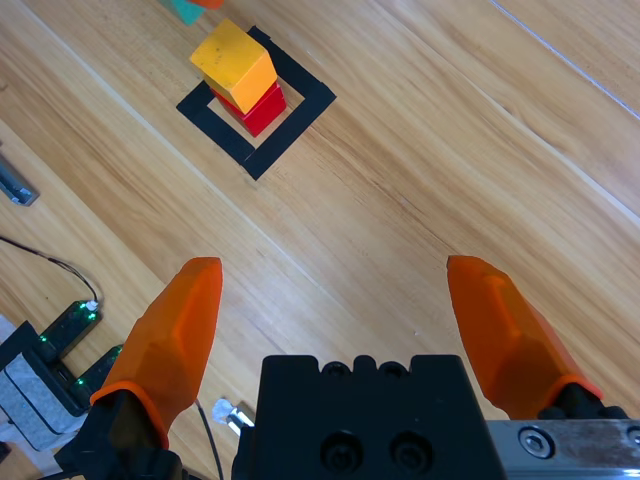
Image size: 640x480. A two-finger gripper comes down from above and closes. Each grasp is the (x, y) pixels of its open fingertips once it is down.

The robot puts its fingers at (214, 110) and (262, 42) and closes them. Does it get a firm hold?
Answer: Yes

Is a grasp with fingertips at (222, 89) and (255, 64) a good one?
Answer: No

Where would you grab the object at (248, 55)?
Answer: [[195, 113], [281, 40]]

